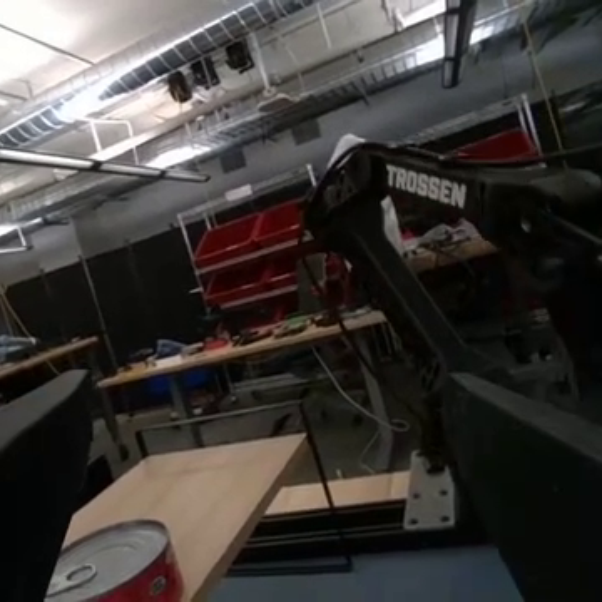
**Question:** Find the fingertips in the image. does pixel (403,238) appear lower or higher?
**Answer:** Pixel (403,238) is higher in the image.

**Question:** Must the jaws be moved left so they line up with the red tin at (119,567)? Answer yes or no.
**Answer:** Yes

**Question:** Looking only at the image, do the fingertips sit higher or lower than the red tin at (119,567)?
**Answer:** In the image, the fingertips appear higher than the red tin at (119,567).

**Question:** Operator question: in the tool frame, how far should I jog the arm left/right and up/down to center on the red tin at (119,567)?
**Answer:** Move the gripper 7.9 centimetres left and 19.9 centimetres down.

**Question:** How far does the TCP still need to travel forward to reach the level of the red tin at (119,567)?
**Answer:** About 15.0 centimetres, forward only.

